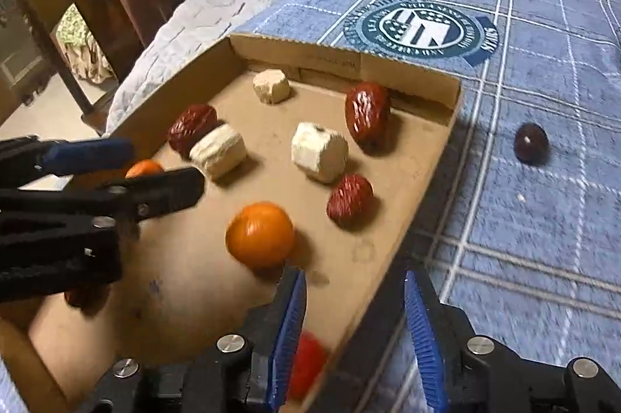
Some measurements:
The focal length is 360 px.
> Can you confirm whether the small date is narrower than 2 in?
yes
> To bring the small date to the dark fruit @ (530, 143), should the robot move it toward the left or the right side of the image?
right
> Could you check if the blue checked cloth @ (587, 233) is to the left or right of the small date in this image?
right
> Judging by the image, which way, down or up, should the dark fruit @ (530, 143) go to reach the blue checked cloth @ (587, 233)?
down
